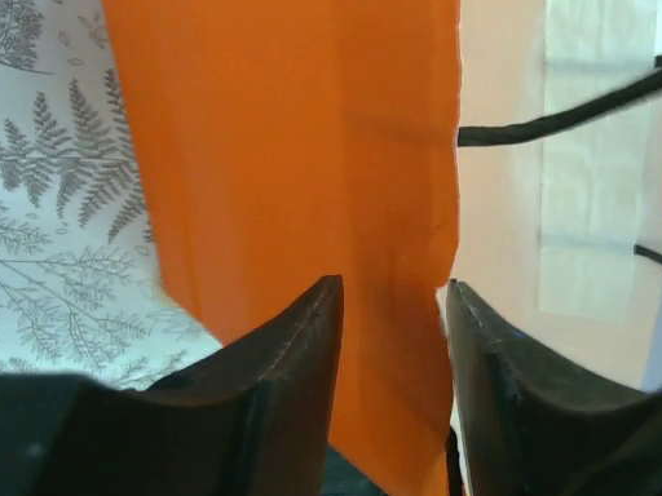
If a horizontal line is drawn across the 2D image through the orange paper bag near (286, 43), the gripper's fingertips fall below it.
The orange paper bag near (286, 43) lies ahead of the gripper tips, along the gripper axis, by 6.2 cm.
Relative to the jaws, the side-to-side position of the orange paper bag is 3.4 cm to the left.
